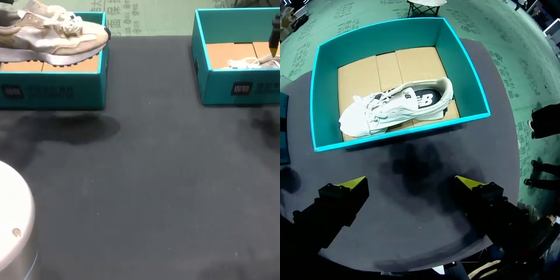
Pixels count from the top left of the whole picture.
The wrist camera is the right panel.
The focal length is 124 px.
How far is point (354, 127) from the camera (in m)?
0.27
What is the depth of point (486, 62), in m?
0.38
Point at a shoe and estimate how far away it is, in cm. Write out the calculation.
Position in the image: (391, 108)
Edge pixels: (391, 89), (400, 123)
Span in pixels = √((400 - 391)² + (123 - 89)²) = 35 px
True span ≈ 7.5 cm
Distance = focal length × true span / span in pixels = 124 × 7.5 / 35 = 26.6 cm
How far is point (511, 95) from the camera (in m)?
1.20
